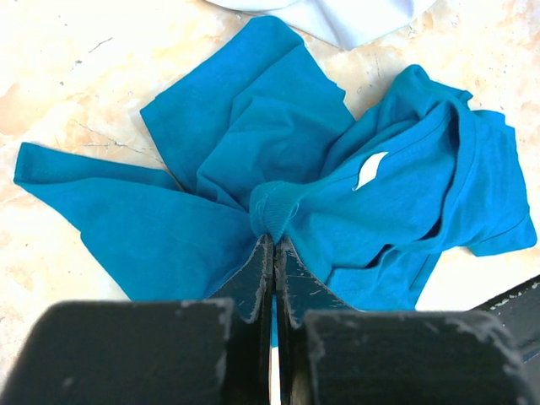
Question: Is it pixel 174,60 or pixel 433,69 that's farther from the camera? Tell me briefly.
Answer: The more distant is pixel 433,69.

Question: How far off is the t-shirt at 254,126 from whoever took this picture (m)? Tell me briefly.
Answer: Around 0.214 m.

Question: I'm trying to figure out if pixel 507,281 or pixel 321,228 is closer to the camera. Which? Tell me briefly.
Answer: Pixel 321,228 is closest.

